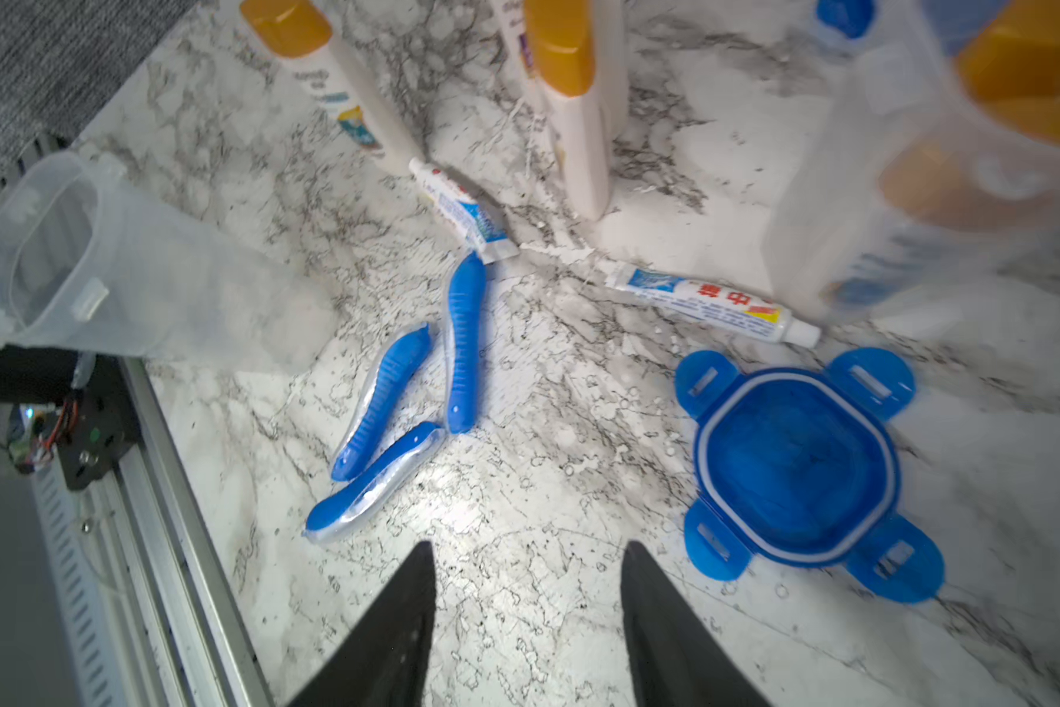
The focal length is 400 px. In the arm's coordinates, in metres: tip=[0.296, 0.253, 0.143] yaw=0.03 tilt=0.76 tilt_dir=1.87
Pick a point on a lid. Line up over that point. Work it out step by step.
Lid: pixel (554, 52)
Where the gripper would land: (590, 505)
Error right in the image ~ 0.004 m
Error up in the image ~ 0.157 m
Image right, in the arm's axes = (cos(yaw), sin(yaw)) = (cos(0.03), sin(0.03)) = (1.000, 0.030)
Image up, in the arm's axes = (-sin(yaw), cos(yaw)) = (-0.030, 1.000)
Move = error right * image right + error up * image up = 0.004 * (1.000, 0.030) + 0.157 * (-0.030, 1.000) = (-0.001, 0.157) m
Goal = tip + move = (0.296, 0.253) + (-0.001, 0.157) = (0.295, 0.410) m
Length of the move = sqrt((-0.001)**2 + 0.157**2) = 0.157 m
Lined up to begin with (within 0.02 m)? 0.157 >= 0.02, so no
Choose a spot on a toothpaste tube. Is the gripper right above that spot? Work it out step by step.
Toothpaste tube: pixel (711, 303)
Where the gripper would land: (590, 505)
Error right in the image ~ 0.068 m
Error up in the image ~ 0.098 m
Image right, in the arm's axes = (cos(yaw), sin(yaw)) = (cos(0.03), sin(0.03)) = (1.000, 0.030)
Image up, in the arm's axes = (-sin(yaw), cos(yaw)) = (-0.030, 1.000)
Move = error right * image right + error up * image up = 0.068 * (1.000, 0.030) + 0.098 * (-0.030, 1.000) = (0.065, 0.100) m
Goal = tip + move = (0.296, 0.253) + (0.065, 0.100) = (0.361, 0.353) m
Length of the move = sqrt(0.065**2 + 0.100**2) = 0.119 m
Lined up (within 0.02 m)? 0.119 >= 0.02, so no
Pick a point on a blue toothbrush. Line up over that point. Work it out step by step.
Blue toothbrush: pixel (401, 359)
Where the gripper would land: (590, 505)
Error right in the image ~ -0.117 m
Error up in the image ~ 0.080 m
Image right, in the arm's axes = (cos(yaw), sin(yaw)) = (cos(0.03), sin(0.03)) = (1.000, 0.030)
Image up, in the arm's axes = (-sin(yaw), cos(yaw)) = (-0.030, 1.000)
Move = error right * image right + error up * image up = -0.117 * (1.000, 0.030) + 0.080 * (-0.030, 1.000) = (-0.119, 0.076) m
Goal = tip + move = (0.296, 0.253) + (-0.119, 0.076) = (0.177, 0.329) m
Length of the move = sqrt((-0.119)**2 + 0.076**2) = 0.141 m
Lined up to begin with (within 0.02 m)? 0.141 >= 0.02, so no
